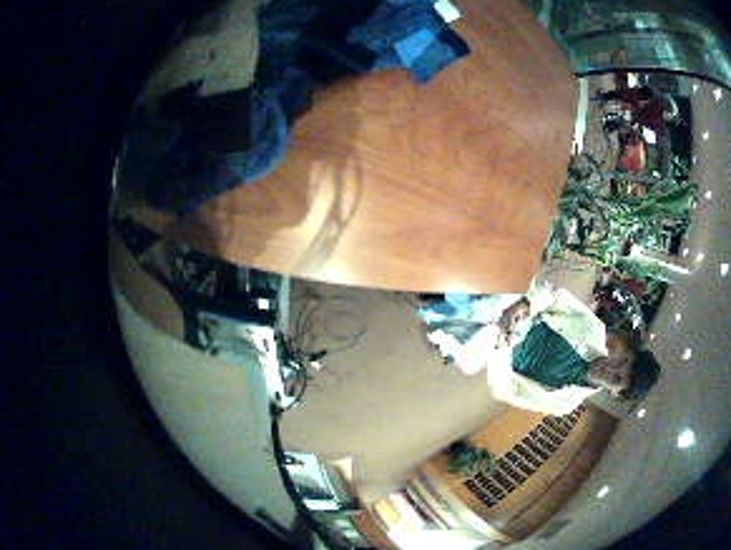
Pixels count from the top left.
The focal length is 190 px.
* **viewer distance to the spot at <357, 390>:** 1457 millimeters
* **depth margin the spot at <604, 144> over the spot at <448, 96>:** 695 millimeters
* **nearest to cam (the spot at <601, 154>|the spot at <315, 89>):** The spot at <315, 89>
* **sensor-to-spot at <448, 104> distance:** 144 millimeters
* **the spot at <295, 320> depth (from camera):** 1093 millimeters
